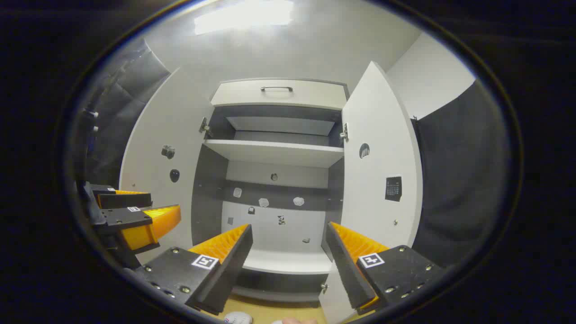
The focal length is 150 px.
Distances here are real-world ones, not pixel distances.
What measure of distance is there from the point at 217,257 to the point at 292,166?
0.628 m

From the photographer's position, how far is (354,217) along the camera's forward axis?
28.5cm

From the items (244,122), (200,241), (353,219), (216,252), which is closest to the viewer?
(216,252)

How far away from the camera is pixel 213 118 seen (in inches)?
18.33

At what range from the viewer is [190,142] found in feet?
1.153

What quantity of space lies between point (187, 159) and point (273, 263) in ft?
1.543

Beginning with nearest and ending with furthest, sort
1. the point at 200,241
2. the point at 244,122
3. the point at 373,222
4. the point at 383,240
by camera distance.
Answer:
the point at 383,240, the point at 373,222, the point at 200,241, the point at 244,122

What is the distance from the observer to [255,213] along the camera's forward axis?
62.5 centimetres

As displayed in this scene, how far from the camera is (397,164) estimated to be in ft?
0.563

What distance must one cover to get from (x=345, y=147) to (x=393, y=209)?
28.3 cm

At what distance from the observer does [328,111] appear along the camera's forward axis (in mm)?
476

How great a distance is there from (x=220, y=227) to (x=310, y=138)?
0.684m

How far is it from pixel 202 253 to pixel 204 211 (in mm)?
477

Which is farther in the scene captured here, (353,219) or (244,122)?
(244,122)

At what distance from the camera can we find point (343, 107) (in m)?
0.441

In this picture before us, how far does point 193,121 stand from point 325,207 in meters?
0.662

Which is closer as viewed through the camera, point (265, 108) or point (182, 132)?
point (182, 132)

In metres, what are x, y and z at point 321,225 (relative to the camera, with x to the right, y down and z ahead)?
(0.157, 0.319, 0.610)

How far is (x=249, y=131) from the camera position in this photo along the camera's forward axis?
0.722m

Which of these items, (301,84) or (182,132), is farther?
(301,84)

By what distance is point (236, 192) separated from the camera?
0.651 metres

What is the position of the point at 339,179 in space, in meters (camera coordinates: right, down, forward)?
(0.181, 0.055, 0.487)

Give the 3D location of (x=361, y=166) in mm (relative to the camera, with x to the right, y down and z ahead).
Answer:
(165, 1, 298)
